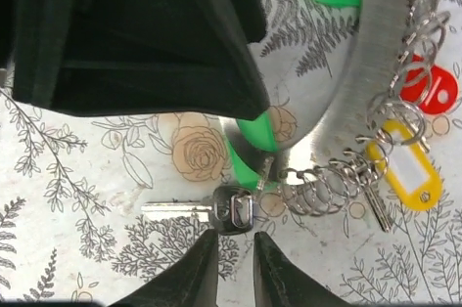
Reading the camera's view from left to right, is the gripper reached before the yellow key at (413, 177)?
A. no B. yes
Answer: B.
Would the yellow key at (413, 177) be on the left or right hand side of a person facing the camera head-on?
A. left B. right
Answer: A.
